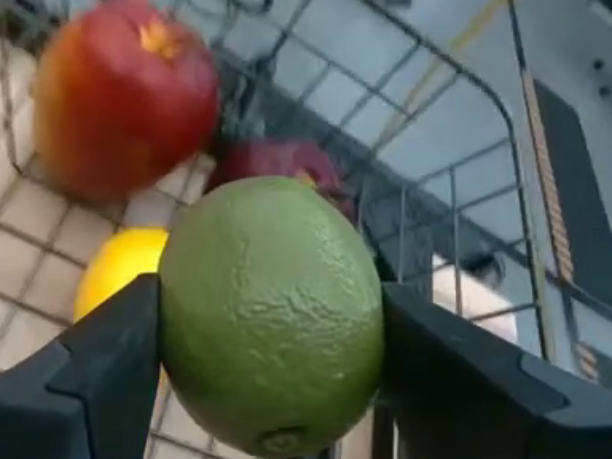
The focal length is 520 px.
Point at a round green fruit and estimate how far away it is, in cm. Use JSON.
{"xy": [273, 316], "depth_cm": 8.9}
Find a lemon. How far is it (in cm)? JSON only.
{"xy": [118, 270], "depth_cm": 19.0}
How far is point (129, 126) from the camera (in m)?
0.20
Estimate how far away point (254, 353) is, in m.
0.09
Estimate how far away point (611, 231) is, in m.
2.76
